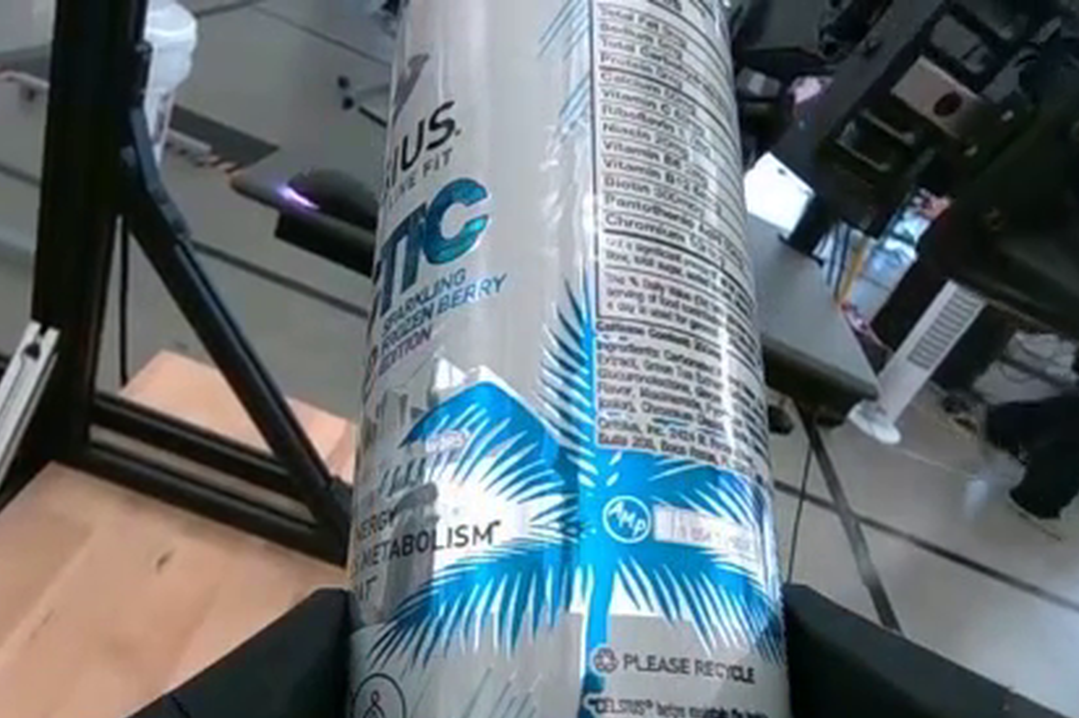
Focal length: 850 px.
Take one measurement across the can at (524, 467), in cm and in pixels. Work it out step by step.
True size ~ 4.6 cm
Opposite edges: (359, 467), (766, 467)
Apparent size = 766 - 359 = 407 px
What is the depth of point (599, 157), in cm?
10.0
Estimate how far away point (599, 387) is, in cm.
8.8
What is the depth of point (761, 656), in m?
0.086
